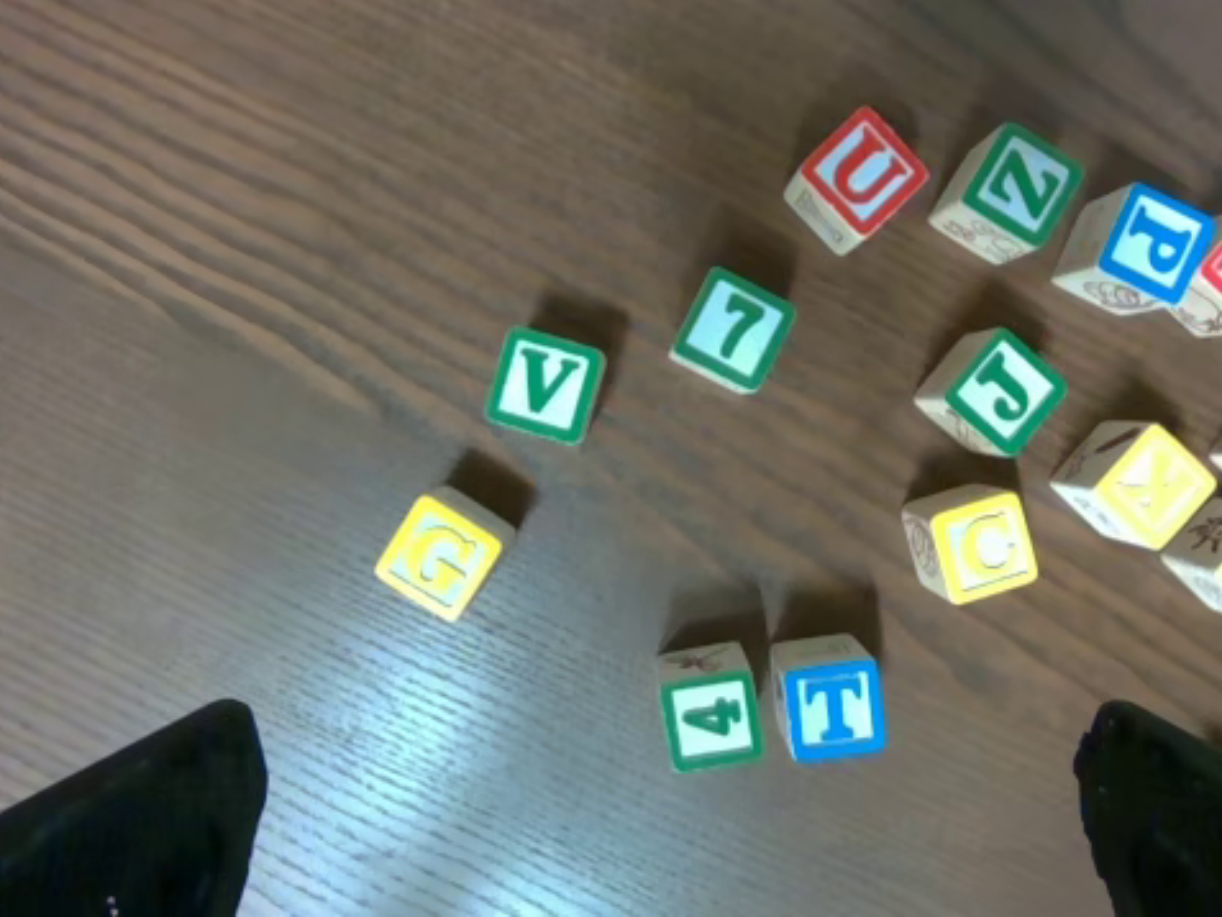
Exchanging the B-sided cube near (992,393) with the yellow cube near (449,541), does the yellow cube near (449,541) travel toward the image's right or left side?
right
If a vertical crop line were drawn between the yellow cube near (449,541) and the B-sided cube near (992,393), which side, left or right, should you keep to retain the yellow cube near (449,541)?
left
